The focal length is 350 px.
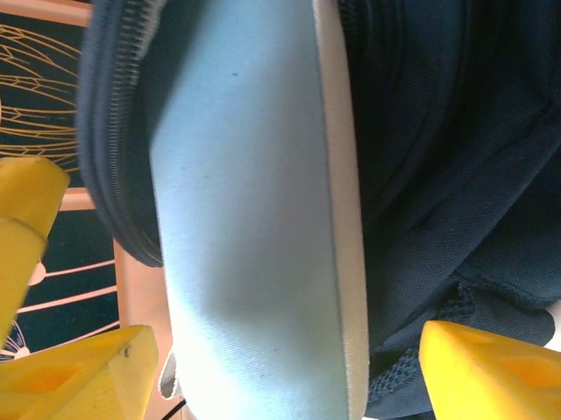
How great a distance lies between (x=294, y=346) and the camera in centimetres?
9.7

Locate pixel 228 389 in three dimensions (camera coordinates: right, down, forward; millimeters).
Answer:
(-15, 52, 101)

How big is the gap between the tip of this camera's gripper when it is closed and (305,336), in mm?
6

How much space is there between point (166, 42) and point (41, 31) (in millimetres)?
728

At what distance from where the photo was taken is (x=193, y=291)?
9.9cm

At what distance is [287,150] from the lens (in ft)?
0.29

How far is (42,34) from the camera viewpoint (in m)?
0.62

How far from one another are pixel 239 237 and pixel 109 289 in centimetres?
69.3

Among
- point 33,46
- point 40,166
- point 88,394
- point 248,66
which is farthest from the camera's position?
point 33,46

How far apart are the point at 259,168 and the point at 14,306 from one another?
0.10m

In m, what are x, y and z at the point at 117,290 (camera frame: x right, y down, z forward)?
(-0.328, 0.154, 0.692)

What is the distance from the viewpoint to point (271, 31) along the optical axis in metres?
0.08

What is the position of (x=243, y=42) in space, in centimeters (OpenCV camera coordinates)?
(-0.9, -4.1, 8.3)

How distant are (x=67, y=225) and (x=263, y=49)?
2.274ft

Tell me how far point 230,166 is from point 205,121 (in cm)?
1.3

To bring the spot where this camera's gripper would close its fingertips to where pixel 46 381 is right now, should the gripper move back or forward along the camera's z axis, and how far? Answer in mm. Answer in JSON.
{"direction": "back", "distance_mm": 22}

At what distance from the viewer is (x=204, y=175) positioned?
0.09m

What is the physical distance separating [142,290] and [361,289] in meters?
0.70

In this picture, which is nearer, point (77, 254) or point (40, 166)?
point (40, 166)

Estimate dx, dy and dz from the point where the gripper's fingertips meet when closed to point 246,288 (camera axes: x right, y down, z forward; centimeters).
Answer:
(-1.1, -1.4, 0.2)

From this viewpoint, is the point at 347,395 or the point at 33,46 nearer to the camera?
the point at 347,395

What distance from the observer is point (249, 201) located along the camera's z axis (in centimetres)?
9.1

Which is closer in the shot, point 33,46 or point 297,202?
point 297,202

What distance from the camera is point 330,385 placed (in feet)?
0.32

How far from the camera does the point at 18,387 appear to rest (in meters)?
0.07

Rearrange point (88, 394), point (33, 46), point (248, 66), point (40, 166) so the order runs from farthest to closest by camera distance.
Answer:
point (33, 46)
point (40, 166)
point (248, 66)
point (88, 394)

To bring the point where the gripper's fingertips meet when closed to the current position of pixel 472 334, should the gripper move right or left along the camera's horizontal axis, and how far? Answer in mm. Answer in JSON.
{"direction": "right", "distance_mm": 43}
